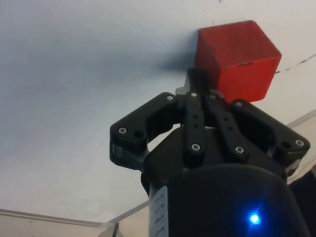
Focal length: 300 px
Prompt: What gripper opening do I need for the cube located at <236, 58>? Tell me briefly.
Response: Around 70 mm across.

